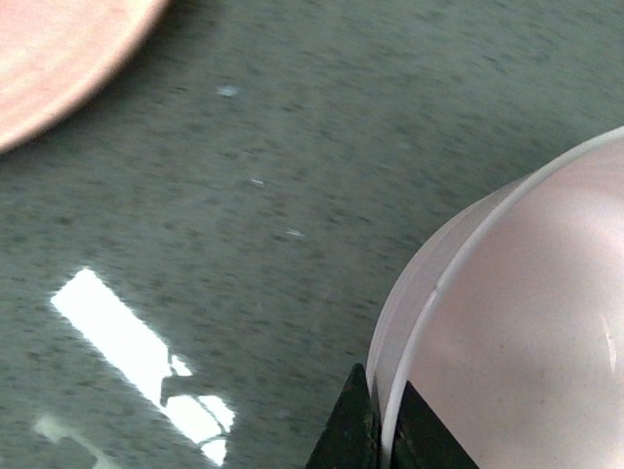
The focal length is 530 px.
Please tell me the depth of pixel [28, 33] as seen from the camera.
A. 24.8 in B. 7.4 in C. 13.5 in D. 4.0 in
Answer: B. 7.4 in
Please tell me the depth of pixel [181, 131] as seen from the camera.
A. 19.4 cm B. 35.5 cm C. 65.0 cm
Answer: A. 19.4 cm
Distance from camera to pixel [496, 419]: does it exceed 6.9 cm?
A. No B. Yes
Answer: B. Yes
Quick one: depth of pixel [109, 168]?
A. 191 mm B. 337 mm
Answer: A. 191 mm
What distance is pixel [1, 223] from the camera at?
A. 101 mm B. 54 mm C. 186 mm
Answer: C. 186 mm
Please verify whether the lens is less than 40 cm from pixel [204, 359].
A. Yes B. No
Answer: A. Yes
